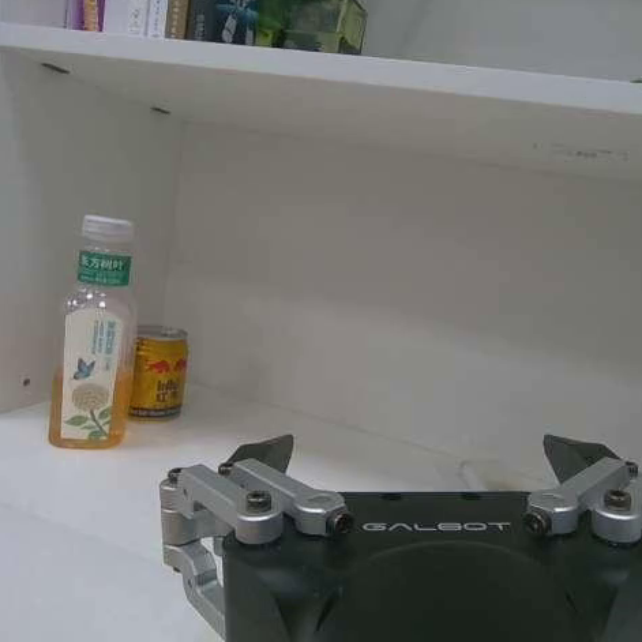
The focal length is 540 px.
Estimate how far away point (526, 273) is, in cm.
56.8
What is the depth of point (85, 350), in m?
0.451
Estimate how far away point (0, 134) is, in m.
0.453
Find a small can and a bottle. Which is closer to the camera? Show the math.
Small can: at (161, 345), depth ≈ 53.7 cm
Bottle: at (94, 375), depth ≈ 45.8 cm
Depths: 45.8 < 53.7
Answer: bottle
